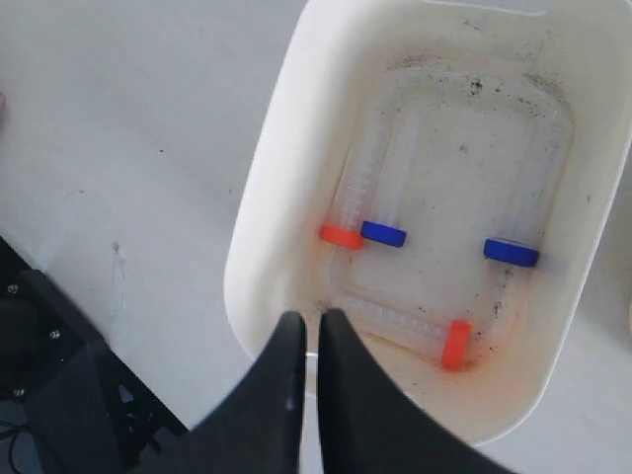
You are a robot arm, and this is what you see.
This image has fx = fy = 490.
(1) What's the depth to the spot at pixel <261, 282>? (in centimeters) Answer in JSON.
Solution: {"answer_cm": 33.1}
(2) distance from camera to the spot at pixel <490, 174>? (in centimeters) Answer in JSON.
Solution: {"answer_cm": 36.8}
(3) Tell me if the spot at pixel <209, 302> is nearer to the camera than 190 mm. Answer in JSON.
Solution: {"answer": false}
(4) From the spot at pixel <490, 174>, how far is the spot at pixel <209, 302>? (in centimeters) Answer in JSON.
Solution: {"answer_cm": 26.9}
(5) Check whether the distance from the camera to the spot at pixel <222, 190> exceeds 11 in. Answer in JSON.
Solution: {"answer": true}
